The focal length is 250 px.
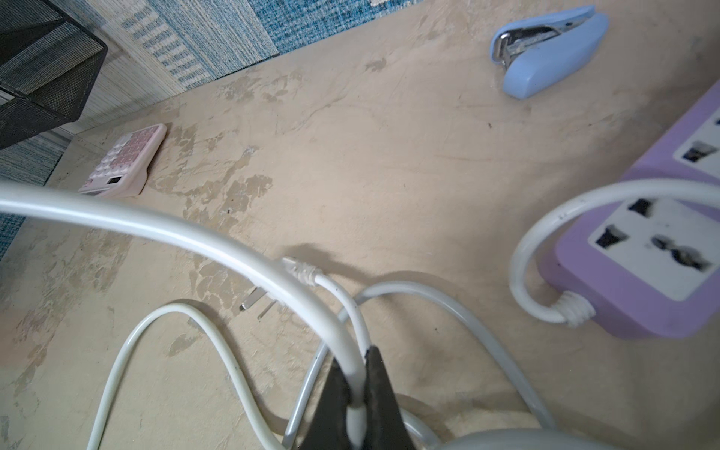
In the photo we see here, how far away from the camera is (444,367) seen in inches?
5.64

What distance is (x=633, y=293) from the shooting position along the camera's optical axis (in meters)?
0.101

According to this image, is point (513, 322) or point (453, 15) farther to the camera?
point (453, 15)

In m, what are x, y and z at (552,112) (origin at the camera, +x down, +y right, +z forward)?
(-0.069, 0.132, 0.170)

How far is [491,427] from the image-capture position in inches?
4.98

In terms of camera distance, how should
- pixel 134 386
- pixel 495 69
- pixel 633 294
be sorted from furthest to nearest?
1. pixel 134 386
2. pixel 495 69
3. pixel 633 294

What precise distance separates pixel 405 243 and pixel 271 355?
0.125m

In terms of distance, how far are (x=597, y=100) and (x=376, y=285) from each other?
0.180 meters

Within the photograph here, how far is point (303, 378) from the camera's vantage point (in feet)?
0.566

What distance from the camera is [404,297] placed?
0.541 ft

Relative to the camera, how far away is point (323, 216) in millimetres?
214

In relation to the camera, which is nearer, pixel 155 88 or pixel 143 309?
pixel 143 309

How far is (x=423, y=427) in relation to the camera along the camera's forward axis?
0.134m

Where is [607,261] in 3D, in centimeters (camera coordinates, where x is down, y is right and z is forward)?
(1.5, 10.7, 10.8)

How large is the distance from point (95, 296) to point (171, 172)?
0.543 ft

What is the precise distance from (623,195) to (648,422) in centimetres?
9.1

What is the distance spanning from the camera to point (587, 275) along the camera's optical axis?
10.9cm
